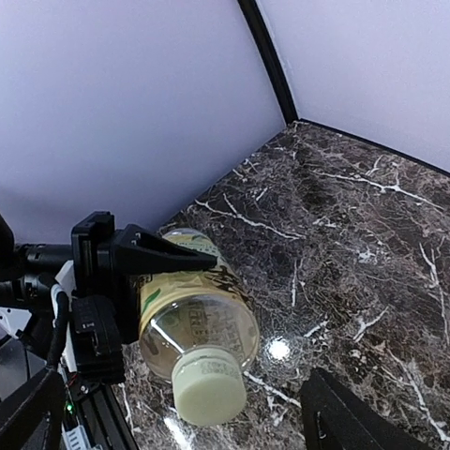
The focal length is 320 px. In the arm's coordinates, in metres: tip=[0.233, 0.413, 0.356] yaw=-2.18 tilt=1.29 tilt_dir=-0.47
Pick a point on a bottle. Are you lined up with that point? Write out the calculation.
Bottle: pixel (199, 328)
Where the gripper would land if it went straight down: (220, 409)
Offset right in the picture ≈ -0.009 m
Offset up in the picture ≈ 0.043 m
Picture right, in the arm's axes = (cos(yaw), sin(yaw)) = (cos(-2.18), sin(-2.18)) = (-0.572, -0.820)
Picture up, in the arm's axes = (-sin(yaw), cos(yaw)) = (0.820, -0.572)
Move = offset right × picture right + offset up × picture up = -0.009 × (-0.572, -0.820) + 0.043 × (0.820, -0.572) = (0.040, -0.017) m
Target = tip + move = (0.233, 0.413) + (0.040, -0.017) = (0.273, 0.396) m
Distance to move = √(0.040² + (-0.017)²) = 0.043 m
Lined up (within 0.02 m)? 0.043 ≥ 0.02, so no
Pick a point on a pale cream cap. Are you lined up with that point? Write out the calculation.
Pale cream cap: pixel (209, 393)
Where the gripper would land if it went straight down: (220, 409)
Offset right in the picture ≈ -0.002 m
Offset up in the picture ≈ 0.006 m
Picture right, in the arm's axes = (cos(yaw), sin(yaw)) = (cos(-2.18), sin(-2.18)) = (-0.572, -0.820)
Picture up, in the arm's axes = (-sin(yaw), cos(yaw)) = (0.820, -0.572)
Move = offset right × picture right + offset up × picture up = -0.002 × (-0.572, -0.820) + 0.006 × (0.820, -0.572) = (0.006, -0.002) m
Target = tip + move = (0.233, 0.413) + (0.006, -0.002) = (0.239, 0.411) m
Distance to move = √(0.006² + (-0.002)²) = 0.006 m
Lined up (within 0.02 m)? 0.006 < 0.02, so yes
